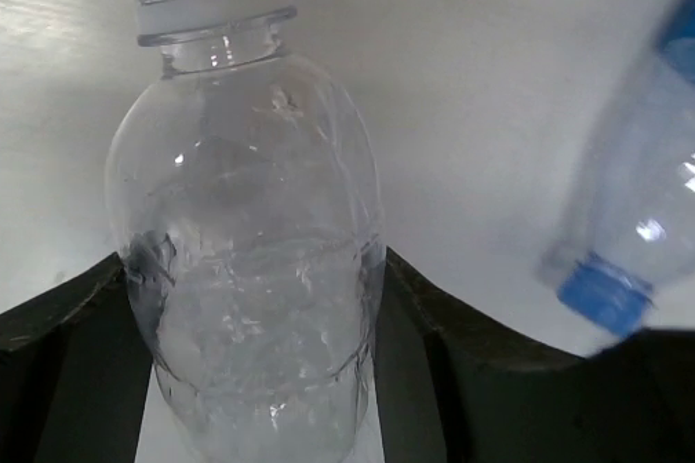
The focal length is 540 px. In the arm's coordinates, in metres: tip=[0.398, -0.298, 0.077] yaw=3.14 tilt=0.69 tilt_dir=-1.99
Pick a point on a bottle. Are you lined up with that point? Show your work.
Bottle: pixel (243, 196)
Where the gripper would land if lowered straight down: (266, 248)
Gap right in the picture ≈ -0.007 m
Gap up in the picture ≈ 0.017 m
Picture right, in the arm's axes = (cos(yaw), sin(yaw)) = (cos(3.14), sin(3.14)) = (-1.000, 0.002)
Picture up, in the arm's axes = (-sin(yaw), cos(yaw)) = (-0.002, -1.000)
Move = gap right × picture right + gap up × picture up = -0.007 × (-1.000, 0.002) + 0.017 × (-0.002, -1.000) = (0.007, -0.017) m
New position = tip + move = (0.398, -0.298) + (0.007, -0.017) = (0.405, -0.315) m
Length of the move = √(0.007² + (-0.017)²) = 0.018 m
Lined up (within 0.02 m)? 0.018 < 0.02, so yes
